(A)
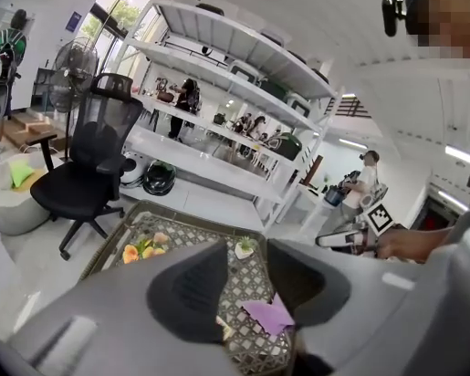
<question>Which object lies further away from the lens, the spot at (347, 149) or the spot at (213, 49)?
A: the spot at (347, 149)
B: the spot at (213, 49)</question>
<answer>A</answer>
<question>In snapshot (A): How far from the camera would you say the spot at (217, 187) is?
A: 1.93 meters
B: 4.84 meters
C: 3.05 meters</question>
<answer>A</answer>
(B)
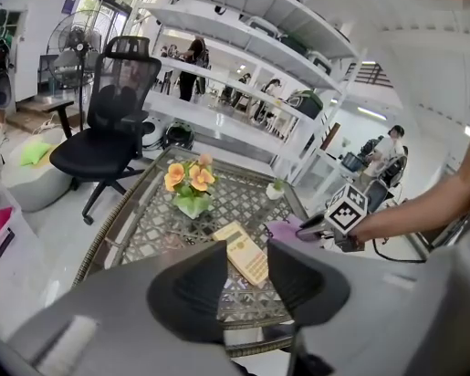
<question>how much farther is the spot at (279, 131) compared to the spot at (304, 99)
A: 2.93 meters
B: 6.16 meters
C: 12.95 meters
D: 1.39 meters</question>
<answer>A</answer>
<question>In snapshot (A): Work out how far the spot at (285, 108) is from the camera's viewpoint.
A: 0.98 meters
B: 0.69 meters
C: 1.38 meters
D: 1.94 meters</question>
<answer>A</answer>
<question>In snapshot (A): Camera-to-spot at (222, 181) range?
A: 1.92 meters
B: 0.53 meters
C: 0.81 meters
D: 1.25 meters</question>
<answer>D</answer>
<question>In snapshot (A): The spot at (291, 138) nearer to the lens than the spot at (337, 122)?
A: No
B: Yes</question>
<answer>B</answer>
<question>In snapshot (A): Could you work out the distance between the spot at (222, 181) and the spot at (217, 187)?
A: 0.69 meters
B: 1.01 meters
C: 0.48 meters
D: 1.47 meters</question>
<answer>A</answer>
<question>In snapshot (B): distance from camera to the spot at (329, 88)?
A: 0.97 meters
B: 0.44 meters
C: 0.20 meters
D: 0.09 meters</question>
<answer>A</answer>
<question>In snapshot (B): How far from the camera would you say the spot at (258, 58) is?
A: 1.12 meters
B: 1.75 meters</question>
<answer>A</answer>
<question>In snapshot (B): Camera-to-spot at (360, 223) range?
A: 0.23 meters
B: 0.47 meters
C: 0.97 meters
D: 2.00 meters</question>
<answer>A</answer>
